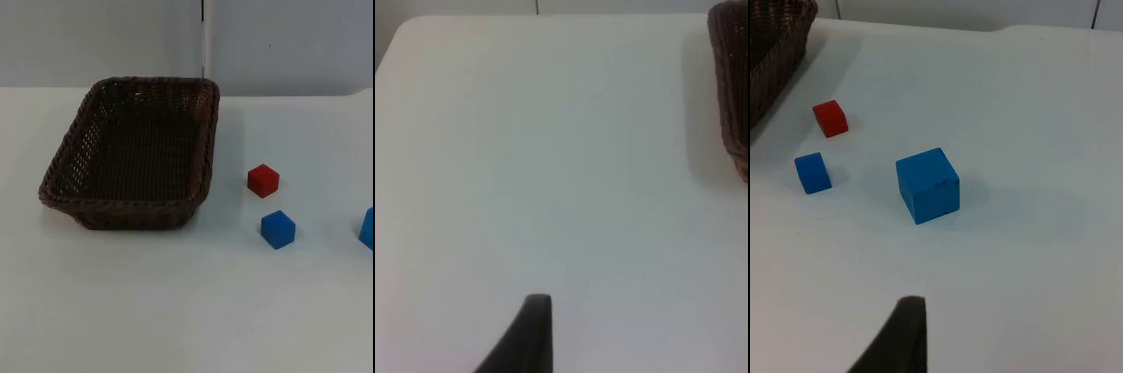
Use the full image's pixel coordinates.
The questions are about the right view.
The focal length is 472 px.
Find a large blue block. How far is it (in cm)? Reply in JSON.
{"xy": [927, 185], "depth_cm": 45.3}
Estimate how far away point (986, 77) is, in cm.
64.9
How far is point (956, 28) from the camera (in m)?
0.764
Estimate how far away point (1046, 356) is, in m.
0.393
